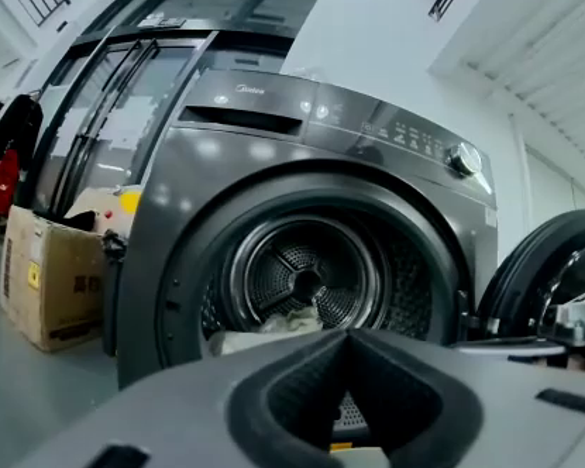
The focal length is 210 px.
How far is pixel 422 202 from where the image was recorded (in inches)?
10.78

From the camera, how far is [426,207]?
27.5cm

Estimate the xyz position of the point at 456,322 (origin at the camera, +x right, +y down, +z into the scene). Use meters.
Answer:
(0.254, 0.148, 0.262)

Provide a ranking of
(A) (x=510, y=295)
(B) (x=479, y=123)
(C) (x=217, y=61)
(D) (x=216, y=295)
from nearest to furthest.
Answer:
(A) (x=510, y=295) → (D) (x=216, y=295) → (B) (x=479, y=123) → (C) (x=217, y=61)

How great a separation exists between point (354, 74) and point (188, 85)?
60.71 inches

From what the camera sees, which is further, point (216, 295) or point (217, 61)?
point (217, 61)

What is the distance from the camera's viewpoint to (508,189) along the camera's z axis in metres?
1.217

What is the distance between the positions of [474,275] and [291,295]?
57.1 centimetres

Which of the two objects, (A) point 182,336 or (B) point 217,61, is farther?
(B) point 217,61

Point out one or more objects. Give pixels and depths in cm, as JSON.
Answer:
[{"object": "machine", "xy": [302, 191], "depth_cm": 28.3}, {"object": "small pale logo", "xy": [257, 90], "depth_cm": 29.3}]

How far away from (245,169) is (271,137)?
0.056m

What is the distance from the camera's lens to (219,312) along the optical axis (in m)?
0.669

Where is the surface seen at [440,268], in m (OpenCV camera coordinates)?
(0.225, 0.057, 0.274)

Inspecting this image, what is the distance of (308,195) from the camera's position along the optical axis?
284 mm

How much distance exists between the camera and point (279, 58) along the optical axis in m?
1.869

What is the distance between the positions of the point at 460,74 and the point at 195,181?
243.7 centimetres

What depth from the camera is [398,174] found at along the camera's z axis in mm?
269

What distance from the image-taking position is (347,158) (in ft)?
0.888
